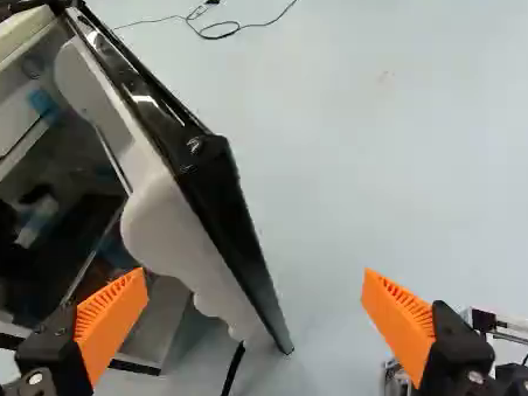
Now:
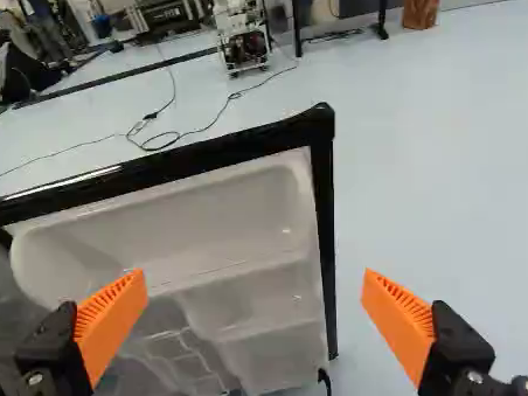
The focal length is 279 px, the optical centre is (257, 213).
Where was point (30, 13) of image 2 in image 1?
out of view
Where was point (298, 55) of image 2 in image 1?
out of view
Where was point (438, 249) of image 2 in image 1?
[474, 186]
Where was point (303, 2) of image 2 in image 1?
out of view
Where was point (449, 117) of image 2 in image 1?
out of view
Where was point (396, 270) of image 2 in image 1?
[422, 195]
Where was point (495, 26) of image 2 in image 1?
out of view
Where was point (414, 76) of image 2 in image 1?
[525, 0]
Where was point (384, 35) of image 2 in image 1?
out of view
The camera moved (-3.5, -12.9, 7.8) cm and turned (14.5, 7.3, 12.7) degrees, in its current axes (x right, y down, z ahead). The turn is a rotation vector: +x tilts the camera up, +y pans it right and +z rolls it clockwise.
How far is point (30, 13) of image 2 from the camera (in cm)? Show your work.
In image 1: out of view, so can't triangulate
Estimated depth: about 525.4 cm
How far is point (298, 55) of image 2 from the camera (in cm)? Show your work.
In image 1: out of view, so can't triangulate
Estimated depth: about 302.8 cm
